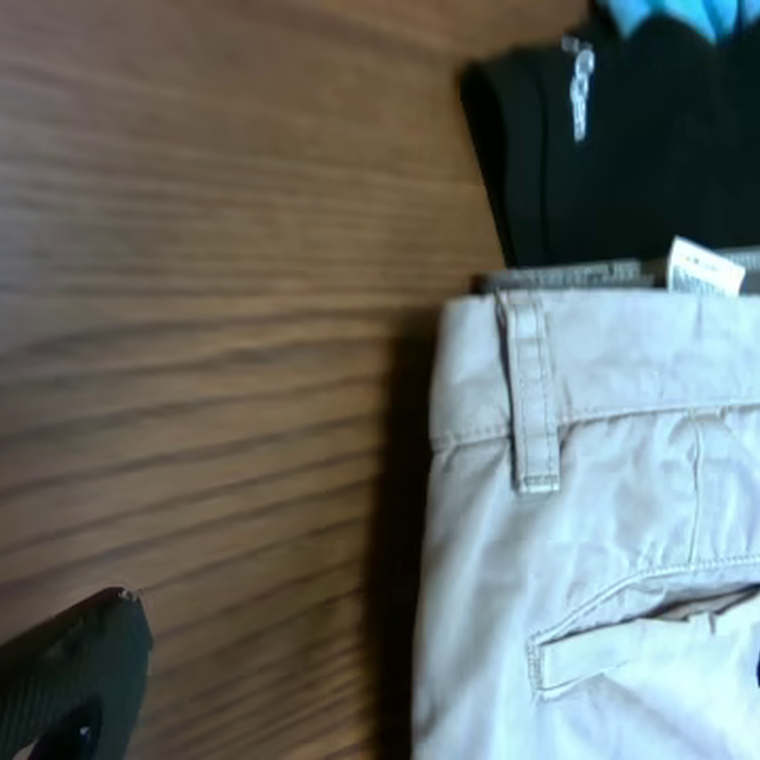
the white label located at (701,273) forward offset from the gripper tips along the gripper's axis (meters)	0.166
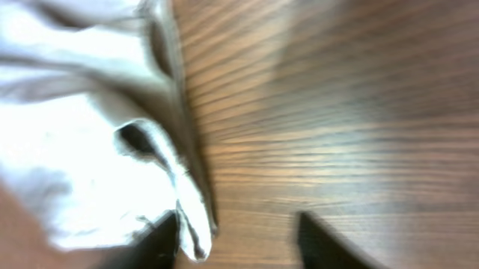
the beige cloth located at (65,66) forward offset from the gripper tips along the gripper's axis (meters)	0.147
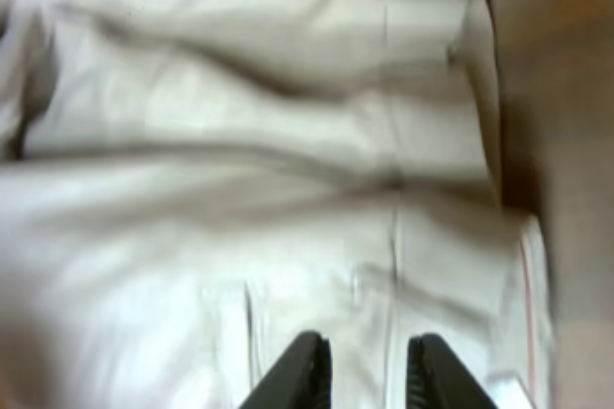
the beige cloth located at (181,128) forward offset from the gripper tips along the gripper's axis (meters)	0.137
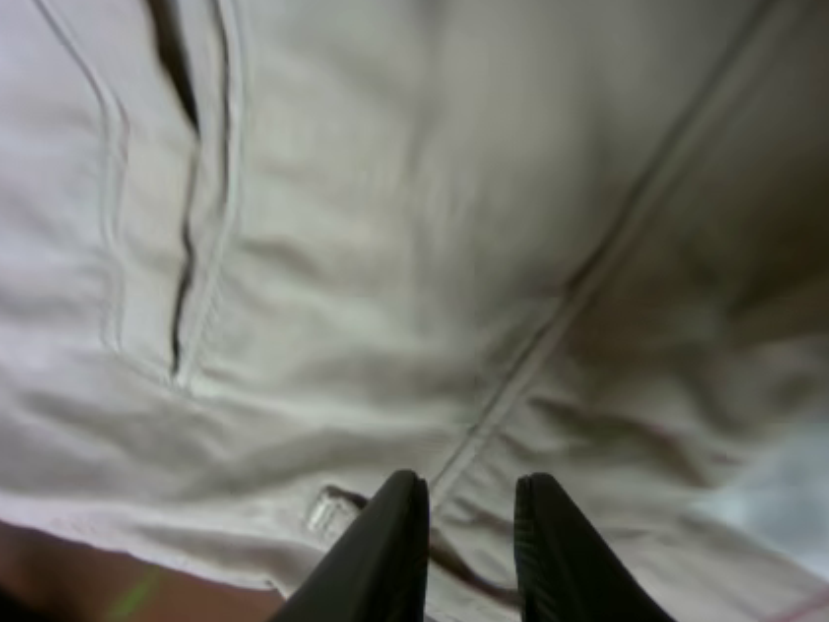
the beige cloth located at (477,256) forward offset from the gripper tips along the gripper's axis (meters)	0.048
